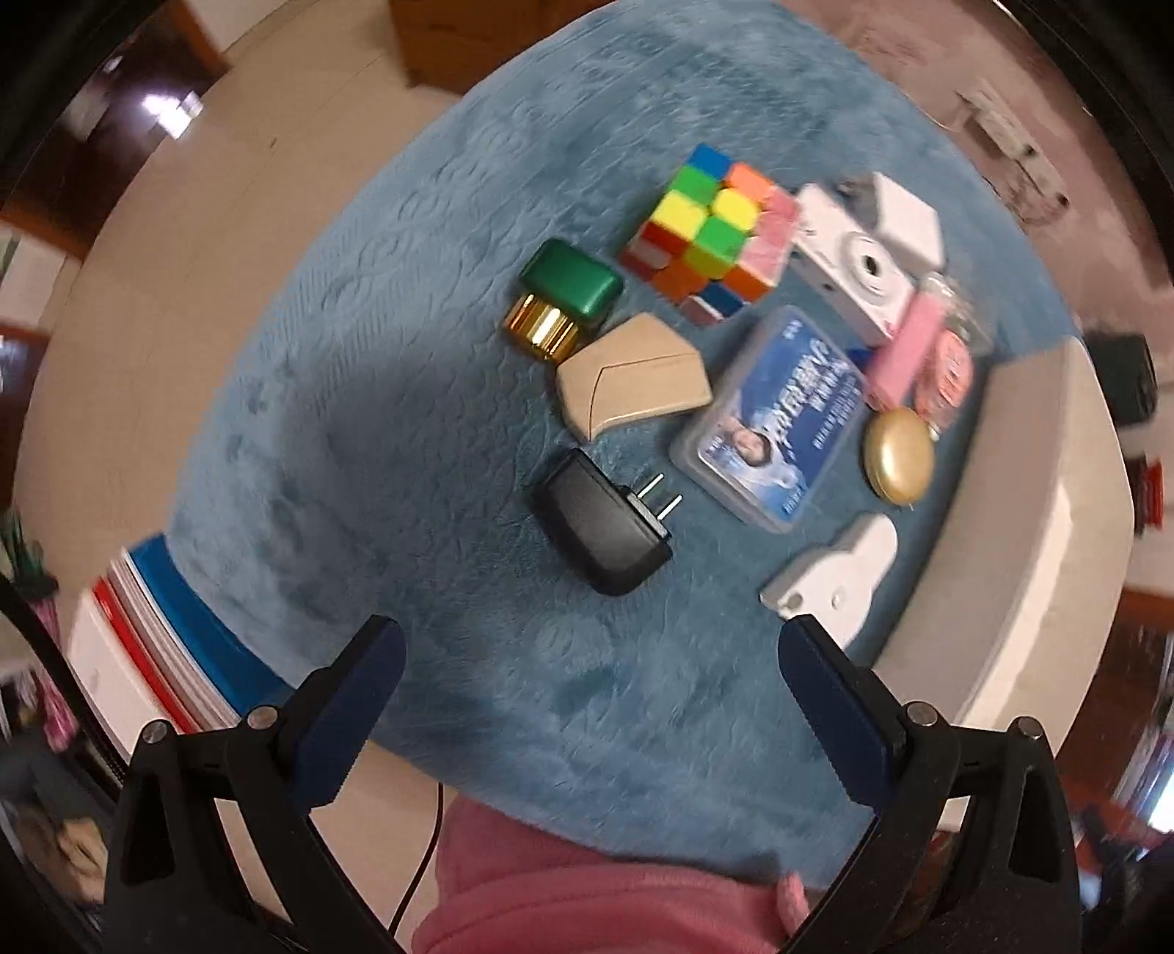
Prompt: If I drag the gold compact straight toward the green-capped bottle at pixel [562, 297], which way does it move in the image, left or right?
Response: left

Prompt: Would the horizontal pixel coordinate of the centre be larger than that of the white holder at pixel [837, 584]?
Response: no

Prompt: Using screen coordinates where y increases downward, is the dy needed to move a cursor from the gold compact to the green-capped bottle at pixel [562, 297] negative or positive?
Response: negative

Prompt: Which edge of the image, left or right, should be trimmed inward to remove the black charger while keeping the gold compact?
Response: left

